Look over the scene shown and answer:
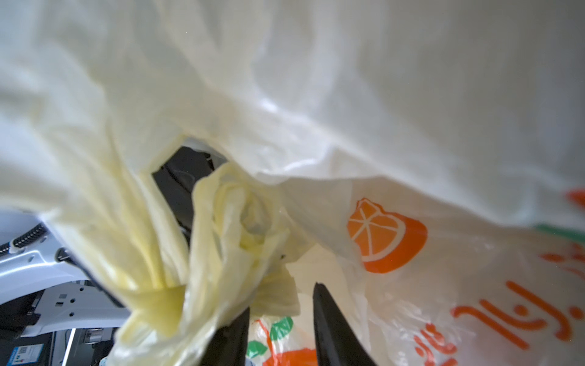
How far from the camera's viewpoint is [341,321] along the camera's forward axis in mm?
69

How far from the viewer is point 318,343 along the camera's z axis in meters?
0.084

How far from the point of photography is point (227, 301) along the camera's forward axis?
2.55 inches

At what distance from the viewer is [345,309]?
13.4 cm

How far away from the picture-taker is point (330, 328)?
0.066 metres

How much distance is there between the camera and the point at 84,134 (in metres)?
0.052

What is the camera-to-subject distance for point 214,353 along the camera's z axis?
5.8 centimetres
